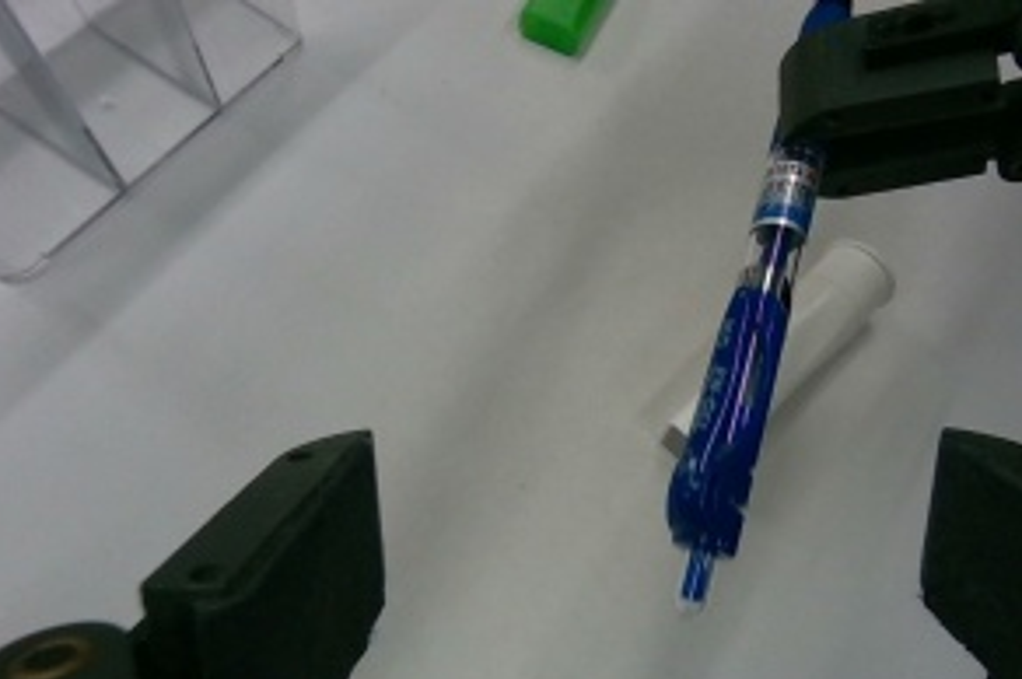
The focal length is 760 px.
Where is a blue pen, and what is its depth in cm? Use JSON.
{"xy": [705, 491], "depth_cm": 13.1}
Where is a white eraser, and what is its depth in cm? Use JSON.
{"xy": [845, 288], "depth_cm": 23.5}
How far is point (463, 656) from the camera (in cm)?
20.2
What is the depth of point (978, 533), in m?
0.088
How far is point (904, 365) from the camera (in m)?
0.256
